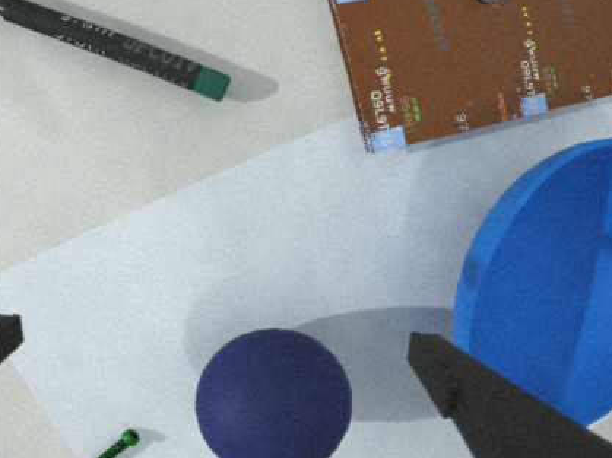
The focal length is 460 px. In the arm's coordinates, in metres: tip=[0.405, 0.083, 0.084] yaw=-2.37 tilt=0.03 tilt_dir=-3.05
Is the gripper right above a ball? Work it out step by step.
Ball: pixel (273, 403)
Where the gripper would land: (227, 235)
Error right in the picture ≈ 0.020 m
Error up in the picture ≈ -0.047 m
Picture right, in the arm's axes = (cos(yaw), sin(yaw)) = (cos(-2.37), sin(-2.37)) = (-0.717, -0.697)
Picture up, in the arm's axes = (-sin(yaw), cos(yaw)) = (0.697, -0.717)
Move = error right × picture right + error up × picture up = 0.020 × (-0.717, -0.697) + (-0.047) × (0.697, -0.717) = (-0.047, 0.020) m
Target = tip + move = (0.405, 0.083) + (-0.047, 0.020) = (0.358, 0.103) m
Distance to move = √((-0.047)² + 0.020²) = 0.051 m
Lined up (within 0.02 m)? 0.051 ≥ 0.02, so no
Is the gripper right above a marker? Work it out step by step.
Marker: pixel (111, 45)
Where the gripper would land: (227, 235)
Error right in the picture ≈ -0.050 m
Error up in the picture ≈ 0.082 m
Picture right, in the arm's axes = (cos(yaw), sin(yaw)) = (cos(-2.37), sin(-2.37)) = (-0.717, -0.697)
Picture up, in the arm's axes = (-sin(yaw), cos(yaw)) = (0.697, -0.717)
Move = error right × picture right + error up × picture up = -0.050 × (-0.717, -0.697) + 0.082 × (0.697, -0.717) = (0.093, -0.024) m
Target = tip + move = (0.405, 0.083) + (0.093, -0.024) = (0.498, 0.059) m
Distance to move = √(0.093² + (-0.024)²) = 0.096 m
Lined up (within 0.02 m)? 0.096 ≥ 0.02, so no
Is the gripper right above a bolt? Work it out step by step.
Bolt: pixel (116, 449)
Where the gripper would land: (227, 235)
Error right in the picture ≈ -0.060 m
Error up in the picture ≈ -0.123 m
Picture right, in the arm's axes = (cos(yaw), sin(yaw)) = (cos(-2.37), sin(-2.37)) = (-0.717, -0.697)
Picture up, in the arm's axes = (-sin(yaw), cos(yaw)) = (0.697, -0.717)
Move = error right × picture right + error up × picture up = -0.060 × (-0.717, -0.697) + (-0.123) × (0.697, -0.717) = (-0.043, 0.130) m
Target = tip + move = (0.405, 0.083) + (-0.043, 0.130) = (0.362, 0.213) m
Distance to move = √((-0.043)² + 0.130²) = 0.137 m
Lined up (within 0.02 m)? 0.137 ≥ 0.02, so no
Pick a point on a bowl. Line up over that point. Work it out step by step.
Bowl: pixel (579, 276)
Where the gripper would land: (227, 235)
Error right in the picture ≈ 0.191 m
Error up in the picture ≈ -0.022 m
Picture right, in the arm's axes = (cos(yaw), sin(yaw)) = (cos(-2.37), sin(-2.37)) = (-0.717, -0.697)
Picture up, in the arm's axes = (-sin(yaw), cos(yaw)) = (0.697, -0.717)
Move = error right × picture right + error up × picture up = 0.191 × (-0.717, -0.697) + (-0.022) × (0.697, -0.717) = (-0.152, -0.117) m
Target = tip + move = (0.405, 0.083) + (-0.152, -0.117) = (0.253, -0.034) m
Distance to move = √((-0.152)² + (-0.117)²) = 0.192 m
Lined up before moving (within 0.02 m)? 0.192 ≥ 0.02, so no
